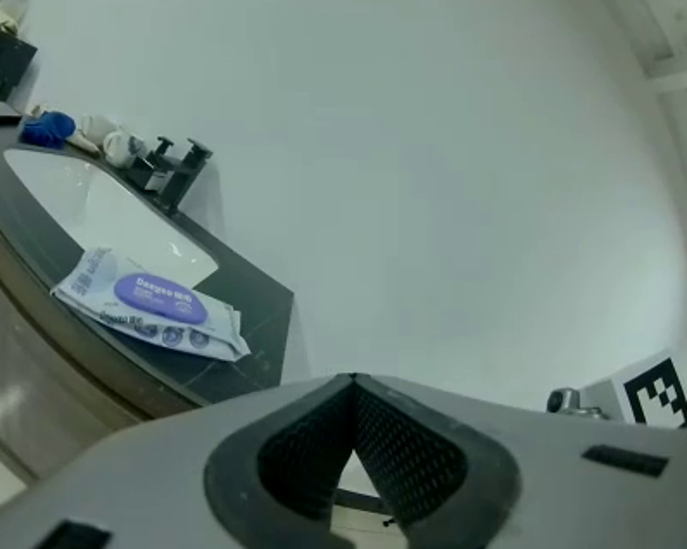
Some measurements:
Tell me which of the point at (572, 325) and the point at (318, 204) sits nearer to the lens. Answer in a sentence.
I'd say the point at (318, 204).
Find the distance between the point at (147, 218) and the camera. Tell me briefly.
20.0 inches or so.
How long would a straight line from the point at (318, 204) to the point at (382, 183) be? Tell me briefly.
Around 6.8 inches, point to point.
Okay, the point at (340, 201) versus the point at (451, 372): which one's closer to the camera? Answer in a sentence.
The point at (340, 201) is nearer.
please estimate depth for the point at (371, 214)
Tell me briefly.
Looks like 25.8 inches.
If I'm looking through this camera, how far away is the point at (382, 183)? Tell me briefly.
25.0 inches or so.
